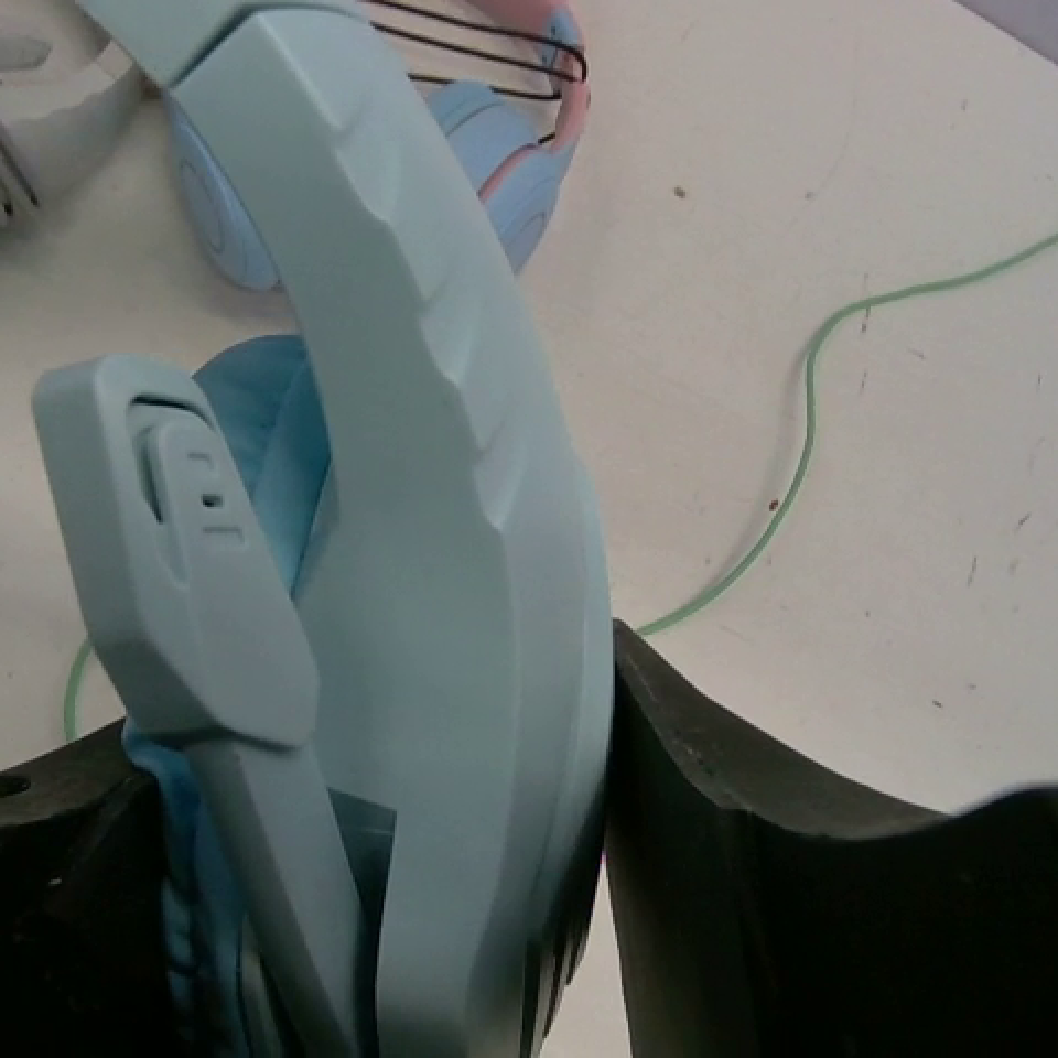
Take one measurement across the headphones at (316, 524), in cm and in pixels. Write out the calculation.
Real size ≈ 5.0 cm
Edges: (76, 583), (577, 462)
Apparent size = √((577 − 76)² + (583 − 462)²) = 515 px
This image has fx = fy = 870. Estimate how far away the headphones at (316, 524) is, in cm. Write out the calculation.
Depth = focal length × real size ÷ apparent size = 870 × 5.0 ÷ 515 = 8.4 cm
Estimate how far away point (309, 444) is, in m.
0.090
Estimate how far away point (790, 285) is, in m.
0.421
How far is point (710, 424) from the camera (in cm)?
39.2
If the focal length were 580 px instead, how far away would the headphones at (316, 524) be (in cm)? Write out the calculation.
Depth = focal length × real size ÷ apparent size = 580 × 5.0 ÷ 515 = 5.6 cm
